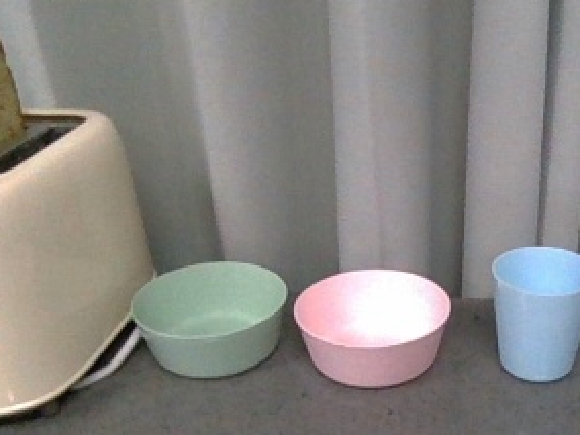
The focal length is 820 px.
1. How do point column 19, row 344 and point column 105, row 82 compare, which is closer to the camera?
point column 19, row 344
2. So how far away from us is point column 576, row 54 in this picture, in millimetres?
598 mm
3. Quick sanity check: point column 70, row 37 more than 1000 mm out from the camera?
no
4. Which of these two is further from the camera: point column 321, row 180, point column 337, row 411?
point column 321, row 180
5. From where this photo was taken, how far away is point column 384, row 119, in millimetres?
654 mm
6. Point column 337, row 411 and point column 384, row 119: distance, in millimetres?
234 mm
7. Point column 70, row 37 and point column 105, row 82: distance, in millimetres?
44 mm
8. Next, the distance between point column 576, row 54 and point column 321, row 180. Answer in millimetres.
239 mm
